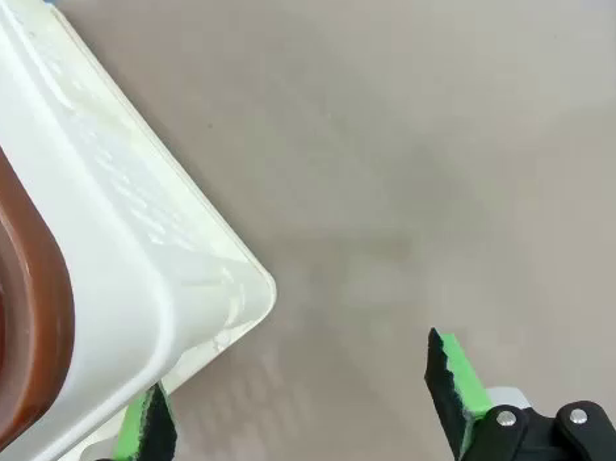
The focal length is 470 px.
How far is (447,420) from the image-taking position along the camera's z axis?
11.7 cm

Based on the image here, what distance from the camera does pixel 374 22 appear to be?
259mm

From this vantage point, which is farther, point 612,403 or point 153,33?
point 153,33

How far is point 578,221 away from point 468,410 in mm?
184

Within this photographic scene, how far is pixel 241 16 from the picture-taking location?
0.867 feet

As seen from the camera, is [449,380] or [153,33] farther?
[153,33]

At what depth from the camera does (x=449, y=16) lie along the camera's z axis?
258 mm

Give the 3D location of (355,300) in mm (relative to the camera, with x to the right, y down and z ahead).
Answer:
(24, 35, 240)

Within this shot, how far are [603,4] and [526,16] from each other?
7.0 cm

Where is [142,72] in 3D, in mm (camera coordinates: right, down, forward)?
(-98, -96, 263)

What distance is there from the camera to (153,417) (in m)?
0.112

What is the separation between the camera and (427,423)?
229mm

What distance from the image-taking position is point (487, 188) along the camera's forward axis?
0.244 m

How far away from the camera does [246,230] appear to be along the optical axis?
24.7 cm

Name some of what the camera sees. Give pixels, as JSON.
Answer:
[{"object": "basket", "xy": [109, 196]}]

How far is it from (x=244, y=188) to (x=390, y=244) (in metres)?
0.082

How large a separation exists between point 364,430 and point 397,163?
14.1 cm

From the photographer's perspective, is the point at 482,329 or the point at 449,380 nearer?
the point at 449,380
